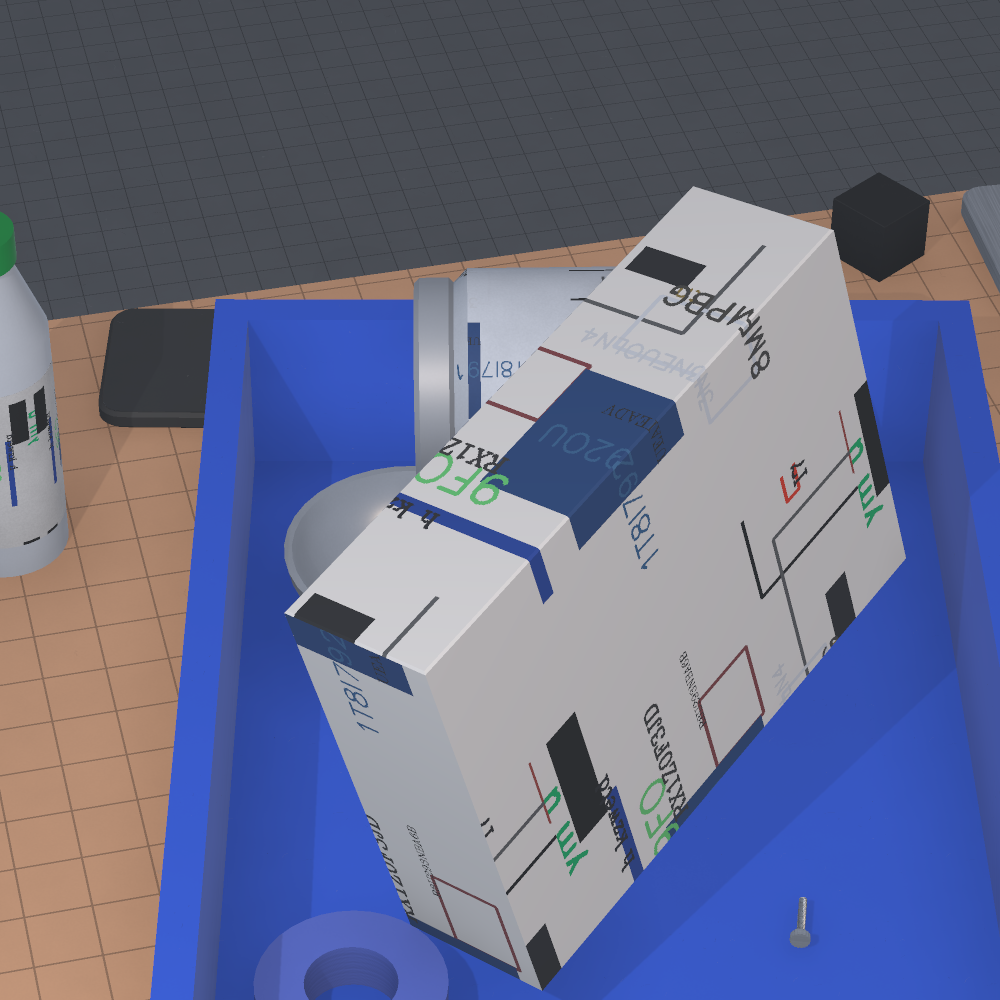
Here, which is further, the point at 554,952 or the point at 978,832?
the point at 978,832

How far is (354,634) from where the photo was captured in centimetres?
105.0

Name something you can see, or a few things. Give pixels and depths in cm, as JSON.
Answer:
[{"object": "box", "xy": [607, 583], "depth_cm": 109.3}]

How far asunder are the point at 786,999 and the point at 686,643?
0.132 m

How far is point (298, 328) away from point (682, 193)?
5.318 feet

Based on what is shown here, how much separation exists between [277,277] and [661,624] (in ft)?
5.737

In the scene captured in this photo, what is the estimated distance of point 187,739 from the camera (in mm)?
1165

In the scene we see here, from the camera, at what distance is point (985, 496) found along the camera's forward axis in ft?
4.156

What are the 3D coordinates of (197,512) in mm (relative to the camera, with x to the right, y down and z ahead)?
(-111, 5, 1256)

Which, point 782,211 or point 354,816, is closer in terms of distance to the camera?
point 354,816

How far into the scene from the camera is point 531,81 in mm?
3073

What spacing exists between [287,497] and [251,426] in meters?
0.032

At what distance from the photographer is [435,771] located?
42.27 inches

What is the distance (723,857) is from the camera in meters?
1.223

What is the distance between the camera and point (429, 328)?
125.5 cm

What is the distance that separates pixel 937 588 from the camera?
4.382ft

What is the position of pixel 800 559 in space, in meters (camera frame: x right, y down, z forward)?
(0.104, 0.021, 1.182)

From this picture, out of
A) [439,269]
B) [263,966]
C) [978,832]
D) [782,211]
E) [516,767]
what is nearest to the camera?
[516,767]
